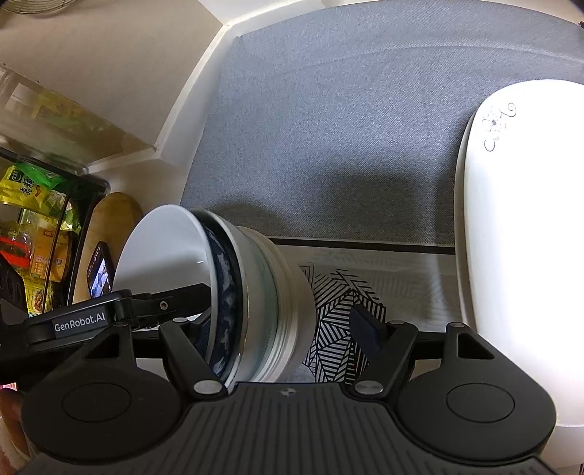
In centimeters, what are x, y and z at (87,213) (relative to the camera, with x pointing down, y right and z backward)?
(-6.4, -41.6, -45.2)

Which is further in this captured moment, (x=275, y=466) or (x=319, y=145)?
(x=319, y=145)

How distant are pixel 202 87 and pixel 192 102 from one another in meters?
0.03

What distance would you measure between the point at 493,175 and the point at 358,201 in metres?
0.10

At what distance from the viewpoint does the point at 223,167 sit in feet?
0.92

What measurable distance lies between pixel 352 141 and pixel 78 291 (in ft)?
1.79

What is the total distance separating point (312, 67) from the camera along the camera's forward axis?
25.7 centimetres

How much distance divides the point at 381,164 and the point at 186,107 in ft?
0.80

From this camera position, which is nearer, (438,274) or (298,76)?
(438,274)

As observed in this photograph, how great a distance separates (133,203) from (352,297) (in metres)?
0.35

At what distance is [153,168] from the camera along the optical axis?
31.7cm

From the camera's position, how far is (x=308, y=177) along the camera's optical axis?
8.77 inches

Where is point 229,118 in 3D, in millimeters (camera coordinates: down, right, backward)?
(-150, -69, -295)

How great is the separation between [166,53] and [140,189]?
21.4cm

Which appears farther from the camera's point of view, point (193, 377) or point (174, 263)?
point (174, 263)

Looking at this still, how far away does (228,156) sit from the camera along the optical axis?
0.920 feet

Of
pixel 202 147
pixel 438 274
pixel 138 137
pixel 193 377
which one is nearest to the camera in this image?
pixel 193 377

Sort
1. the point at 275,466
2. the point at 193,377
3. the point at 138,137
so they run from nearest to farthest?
the point at 275,466 < the point at 193,377 < the point at 138,137

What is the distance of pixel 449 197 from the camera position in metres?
0.16

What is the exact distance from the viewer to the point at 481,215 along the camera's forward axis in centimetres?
11.2

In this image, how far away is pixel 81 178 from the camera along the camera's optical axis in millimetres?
425

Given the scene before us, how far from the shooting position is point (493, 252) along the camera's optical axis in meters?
0.11

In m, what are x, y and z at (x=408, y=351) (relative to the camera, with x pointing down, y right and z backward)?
(0.033, 0.037, -0.073)
